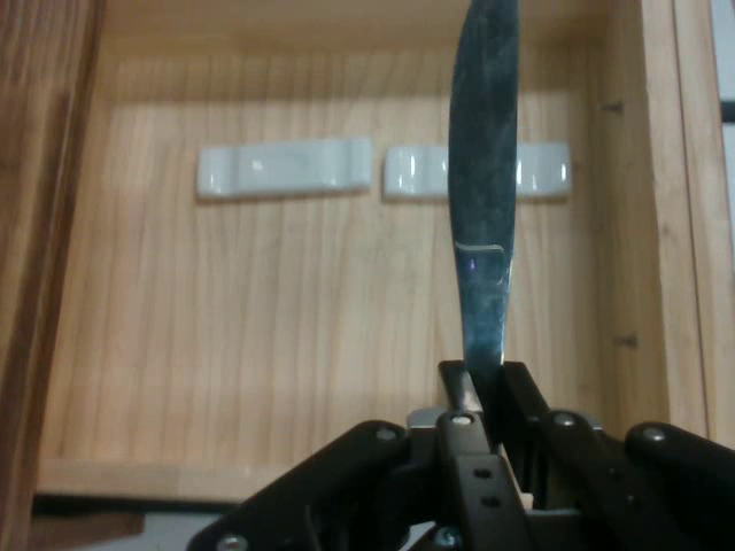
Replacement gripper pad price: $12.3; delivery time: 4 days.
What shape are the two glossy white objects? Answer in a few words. Long, narrow, roughly rectangular bars
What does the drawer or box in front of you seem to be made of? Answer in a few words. Light-coloured wood
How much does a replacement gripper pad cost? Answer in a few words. $12.3
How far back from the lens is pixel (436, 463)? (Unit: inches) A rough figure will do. 5
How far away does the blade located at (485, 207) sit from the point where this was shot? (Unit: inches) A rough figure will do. 7
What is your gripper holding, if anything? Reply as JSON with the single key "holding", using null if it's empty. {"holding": "knife"}
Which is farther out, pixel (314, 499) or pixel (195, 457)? pixel (195, 457)
